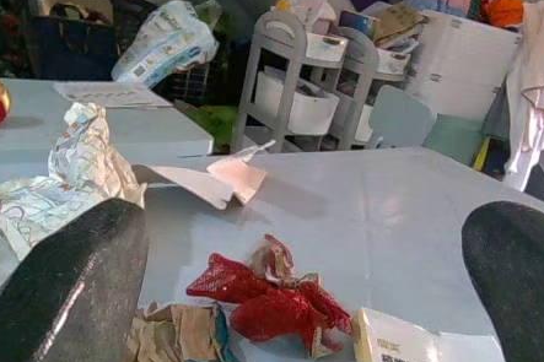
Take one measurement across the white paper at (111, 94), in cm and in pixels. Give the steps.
Actual span ≈ 28.7 cm
Edge pixels: (58, 93), (158, 96)
Span in pixels = √((158 − 58)² + (96 − 93)²) = 100 px
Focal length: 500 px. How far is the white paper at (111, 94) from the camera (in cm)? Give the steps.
Distance from the camera = focal length × actual span / span in pixels = 500 × 28.7 / 100 = 143.5 cm
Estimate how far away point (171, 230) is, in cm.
37.3
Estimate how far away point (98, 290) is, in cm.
7.4
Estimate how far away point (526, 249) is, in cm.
8.2
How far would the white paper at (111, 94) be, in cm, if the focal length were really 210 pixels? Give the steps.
Distance from the camera = focal length × actual span / span in pixels = 210 × 28.7 / 100 = 60.3 cm
